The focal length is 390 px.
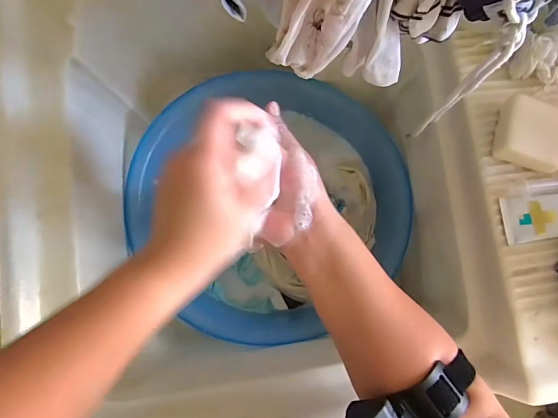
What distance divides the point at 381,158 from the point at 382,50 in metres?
0.287

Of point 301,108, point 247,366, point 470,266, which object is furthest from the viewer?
point 301,108

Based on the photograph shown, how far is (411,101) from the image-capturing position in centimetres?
50.1

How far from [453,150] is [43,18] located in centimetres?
46.4

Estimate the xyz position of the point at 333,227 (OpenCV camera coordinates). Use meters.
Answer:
(0.045, 0.015, 0.307)

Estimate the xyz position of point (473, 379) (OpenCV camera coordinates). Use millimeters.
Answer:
(149, 130, 280)

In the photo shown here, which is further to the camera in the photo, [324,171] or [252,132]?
[324,171]

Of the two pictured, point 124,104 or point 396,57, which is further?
point 124,104

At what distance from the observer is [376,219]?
0.582 metres

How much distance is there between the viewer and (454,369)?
27.8cm

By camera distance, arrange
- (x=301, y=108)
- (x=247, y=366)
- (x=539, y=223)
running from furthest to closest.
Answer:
1. (x=301, y=108)
2. (x=247, y=366)
3. (x=539, y=223)

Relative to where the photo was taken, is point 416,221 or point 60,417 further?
point 416,221

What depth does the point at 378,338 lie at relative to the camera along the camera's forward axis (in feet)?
0.924

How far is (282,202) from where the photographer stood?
314mm

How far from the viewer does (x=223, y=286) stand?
0.565m

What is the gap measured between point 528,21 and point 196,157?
0.224 m

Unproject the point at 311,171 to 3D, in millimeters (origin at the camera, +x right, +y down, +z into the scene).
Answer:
(28, -31, 316)

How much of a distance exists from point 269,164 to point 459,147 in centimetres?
25.0

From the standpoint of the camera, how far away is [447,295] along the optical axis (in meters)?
0.456

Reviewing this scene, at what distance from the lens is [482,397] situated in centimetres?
27.1

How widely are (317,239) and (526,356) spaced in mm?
241

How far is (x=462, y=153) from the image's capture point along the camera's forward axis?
40.6 cm

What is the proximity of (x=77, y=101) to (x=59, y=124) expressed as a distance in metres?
0.043
